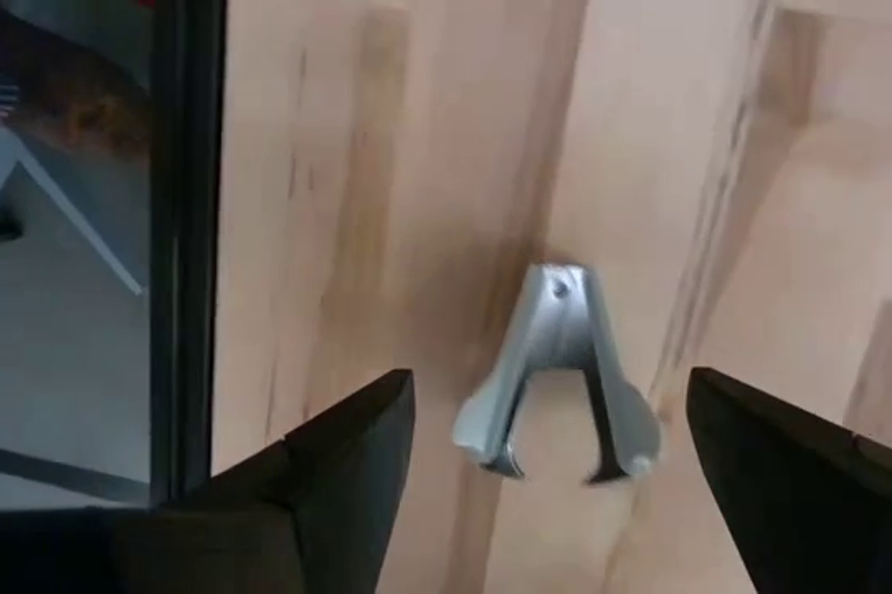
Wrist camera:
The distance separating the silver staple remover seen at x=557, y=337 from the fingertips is 2.9 centimetres.
